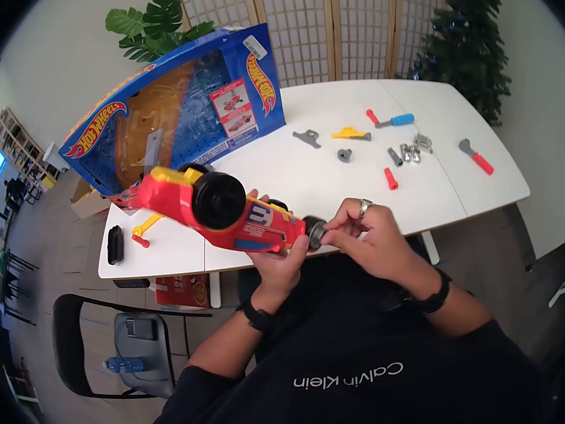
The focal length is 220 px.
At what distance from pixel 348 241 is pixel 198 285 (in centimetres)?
100.5

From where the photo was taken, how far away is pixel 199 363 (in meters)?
0.296

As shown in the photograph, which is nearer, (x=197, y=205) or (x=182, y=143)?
(x=197, y=205)

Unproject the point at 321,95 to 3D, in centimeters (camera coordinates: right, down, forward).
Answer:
(12.4, -37.7, 62.4)

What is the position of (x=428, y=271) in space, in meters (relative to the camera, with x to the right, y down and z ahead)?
(0.191, 0.078, 0.229)

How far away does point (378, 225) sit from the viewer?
0.229m

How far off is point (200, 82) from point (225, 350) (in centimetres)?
54.8

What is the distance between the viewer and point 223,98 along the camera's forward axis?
41.8 cm

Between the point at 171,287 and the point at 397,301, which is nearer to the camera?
the point at 397,301

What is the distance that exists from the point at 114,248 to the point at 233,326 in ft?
1.407

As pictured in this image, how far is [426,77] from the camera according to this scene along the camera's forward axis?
0.824 metres

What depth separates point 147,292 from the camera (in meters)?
1.166

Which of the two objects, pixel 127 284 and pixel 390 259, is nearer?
pixel 390 259

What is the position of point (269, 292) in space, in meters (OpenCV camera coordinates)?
(-0.021, 0.119, 0.309)

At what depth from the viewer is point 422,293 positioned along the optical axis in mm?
229

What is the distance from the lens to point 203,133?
537 millimetres

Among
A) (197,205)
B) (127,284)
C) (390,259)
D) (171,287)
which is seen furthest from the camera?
(171,287)

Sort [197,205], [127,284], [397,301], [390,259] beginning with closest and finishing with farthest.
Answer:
[197,205], [390,259], [397,301], [127,284]

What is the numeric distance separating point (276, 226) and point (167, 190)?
0.403 ft

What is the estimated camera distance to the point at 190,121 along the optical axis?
19.06 inches

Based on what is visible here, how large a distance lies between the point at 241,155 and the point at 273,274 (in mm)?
353

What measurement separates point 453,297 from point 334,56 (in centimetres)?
134.2

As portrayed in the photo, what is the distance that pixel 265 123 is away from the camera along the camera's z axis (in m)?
0.535
